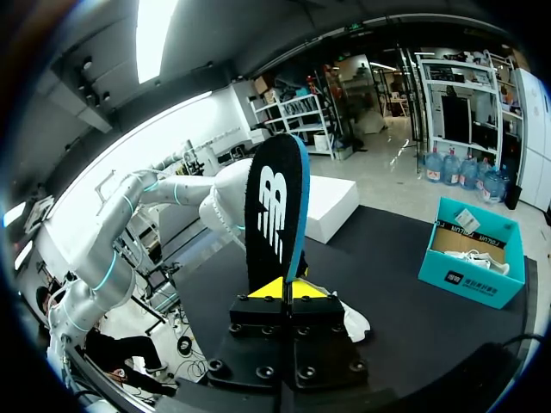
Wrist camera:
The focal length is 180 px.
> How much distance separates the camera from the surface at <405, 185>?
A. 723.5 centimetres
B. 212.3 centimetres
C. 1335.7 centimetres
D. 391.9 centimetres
B. 212.3 centimetres
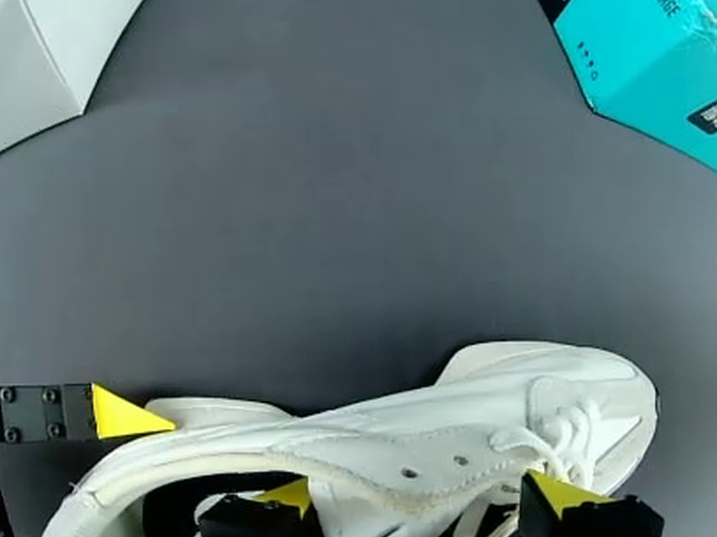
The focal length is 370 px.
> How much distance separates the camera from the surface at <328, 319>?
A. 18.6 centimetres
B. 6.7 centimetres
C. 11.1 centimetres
A. 18.6 centimetres
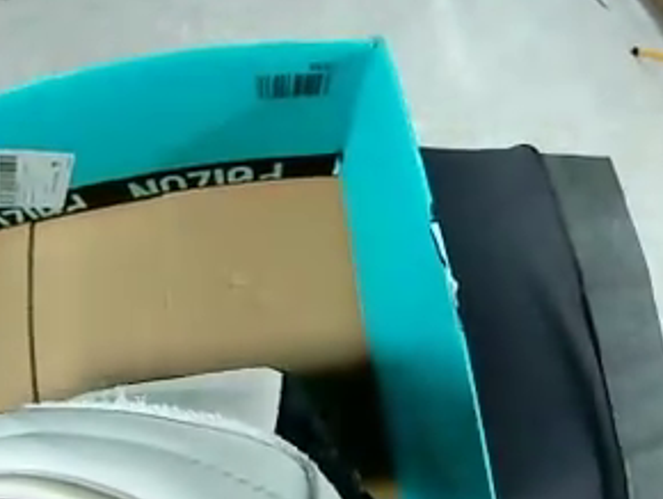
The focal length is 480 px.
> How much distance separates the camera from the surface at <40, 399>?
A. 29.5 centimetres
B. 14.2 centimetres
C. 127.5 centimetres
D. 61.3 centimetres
A. 29.5 centimetres
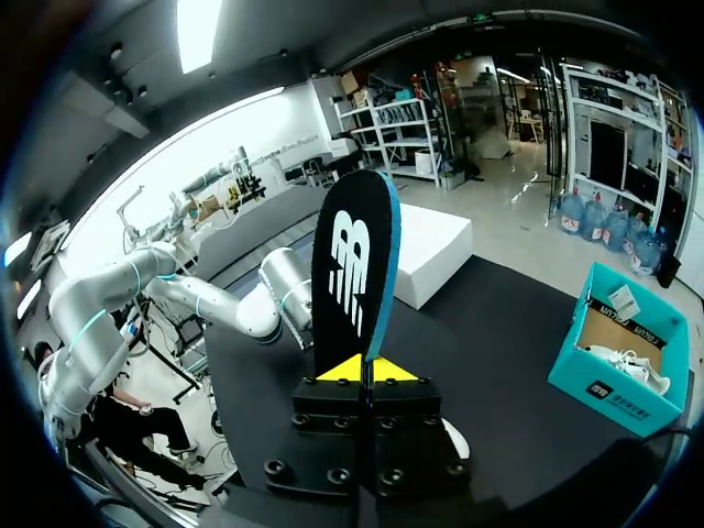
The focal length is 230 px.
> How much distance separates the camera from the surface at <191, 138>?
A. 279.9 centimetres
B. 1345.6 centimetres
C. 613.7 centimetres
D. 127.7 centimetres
A. 279.9 centimetres
